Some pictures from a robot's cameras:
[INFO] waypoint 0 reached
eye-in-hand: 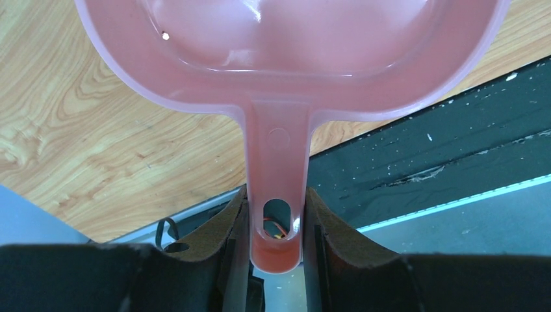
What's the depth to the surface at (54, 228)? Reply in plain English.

The surface at (54, 228) sits about 43.3 cm away.

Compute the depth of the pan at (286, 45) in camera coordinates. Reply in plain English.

The pan at (286, 45) sits about 11.7 cm away.

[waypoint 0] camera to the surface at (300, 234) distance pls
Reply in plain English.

The surface at (300, 234) sits about 12.9 cm away.

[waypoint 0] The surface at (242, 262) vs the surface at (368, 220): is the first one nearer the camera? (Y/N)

Y.

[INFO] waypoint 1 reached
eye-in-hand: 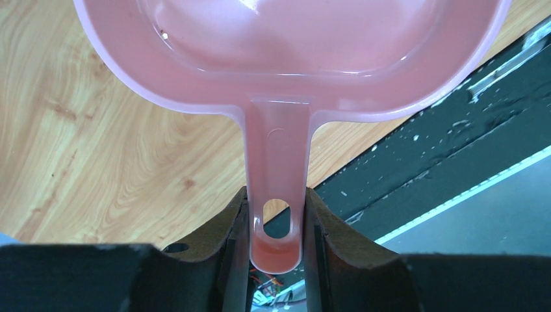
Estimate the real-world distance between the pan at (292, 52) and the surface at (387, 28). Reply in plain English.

The distance is about 3.8 cm.

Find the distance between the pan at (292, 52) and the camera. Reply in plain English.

Approximately 11.7 cm.

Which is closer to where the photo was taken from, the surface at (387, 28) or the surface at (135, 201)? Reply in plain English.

Should be the surface at (387, 28).

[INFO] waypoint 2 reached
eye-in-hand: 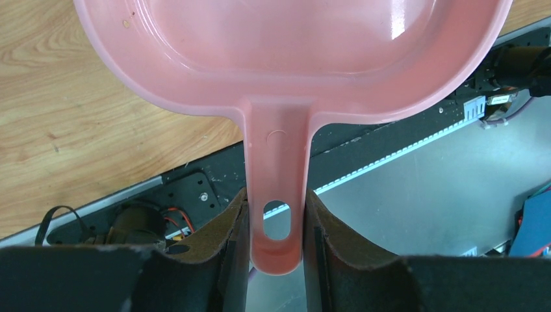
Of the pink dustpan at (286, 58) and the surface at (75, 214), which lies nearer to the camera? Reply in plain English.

The closer one is the pink dustpan at (286, 58).

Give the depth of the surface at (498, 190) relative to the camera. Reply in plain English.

59.7 cm or so.

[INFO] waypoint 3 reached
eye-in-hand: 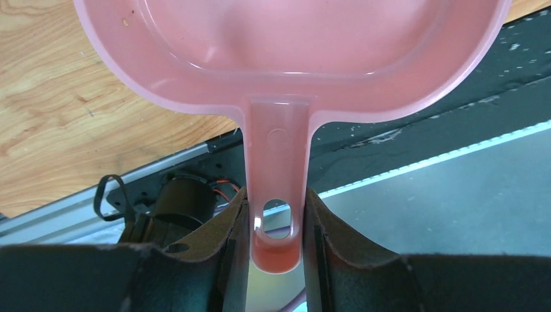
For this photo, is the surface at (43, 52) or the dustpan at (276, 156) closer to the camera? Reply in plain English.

The dustpan at (276, 156), by the look of it.

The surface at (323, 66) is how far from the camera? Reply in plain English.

Its depth is about 11.7 cm.

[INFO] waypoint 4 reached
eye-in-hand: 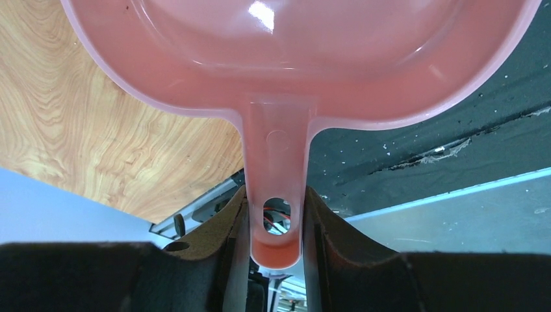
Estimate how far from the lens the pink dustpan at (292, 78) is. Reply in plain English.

Maybe 11.7 cm.

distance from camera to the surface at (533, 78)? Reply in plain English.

12.7 cm, roughly.

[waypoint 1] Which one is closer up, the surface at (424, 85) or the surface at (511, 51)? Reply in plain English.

The surface at (424, 85), by the look of it.

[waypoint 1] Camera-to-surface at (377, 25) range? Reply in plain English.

Its depth is about 10.8 cm.

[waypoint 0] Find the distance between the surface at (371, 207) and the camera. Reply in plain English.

Close to 30.8 cm.

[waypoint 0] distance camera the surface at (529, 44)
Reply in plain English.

Close to 19.5 cm.

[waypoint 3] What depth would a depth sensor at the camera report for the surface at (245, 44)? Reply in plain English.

Roughly 11.7 cm.

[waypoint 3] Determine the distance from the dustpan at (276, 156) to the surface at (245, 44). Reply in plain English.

Estimated: 4.9 cm.

